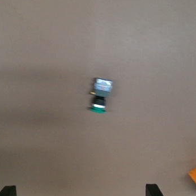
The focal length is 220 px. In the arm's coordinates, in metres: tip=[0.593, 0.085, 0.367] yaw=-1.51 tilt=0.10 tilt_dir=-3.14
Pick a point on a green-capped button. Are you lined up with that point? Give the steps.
Green-capped button: pixel (100, 95)
Spot straight below the gripper: (90, 99)
Gap right in the image ≈ 0.023 m
Gap up in the image ≈ 0.015 m
Image right, in the arm's axes = (cos(yaw), sin(yaw)) = (cos(-1.51), sin(-1.51)) = (0.061, -0.998)
Image up, in the arm's axes = (-sin(yaw), cos(yaw)) = (0.998, 0.061)
Move = gap right × image right + gap up × image up = 0.023 × (0.061, -0.998) + 0.015 × (0.998, 0.061) = (0.016, -0.022) m
Goal = tip + move = (0.593, 0.085) + (0.016, -0.022) = (0.609, 0.063) m
Length of the move = √(0.016² + (-0.022)²) = 0.027 m
Lined up (within 0.02 m)? 0.027 ≥ 0.02, so no
